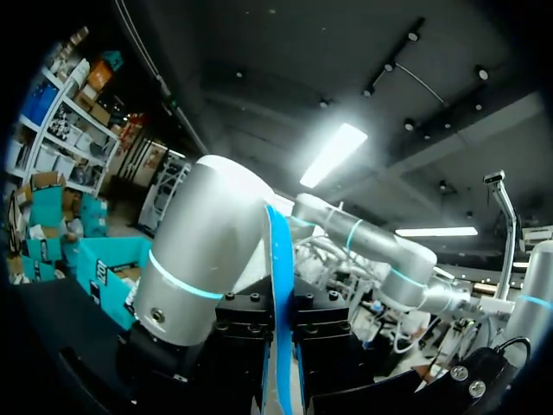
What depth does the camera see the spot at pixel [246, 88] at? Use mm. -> 2372 mm, roughly.
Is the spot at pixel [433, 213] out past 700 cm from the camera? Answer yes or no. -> No.
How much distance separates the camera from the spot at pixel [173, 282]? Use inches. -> I'd estimate 4.8 in.
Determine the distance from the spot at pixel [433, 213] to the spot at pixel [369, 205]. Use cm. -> Just about 164.2 cm.
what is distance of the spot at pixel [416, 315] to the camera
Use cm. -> Approximately 171.9 cm.
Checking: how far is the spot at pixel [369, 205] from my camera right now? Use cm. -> 413.1 cm from the camera.
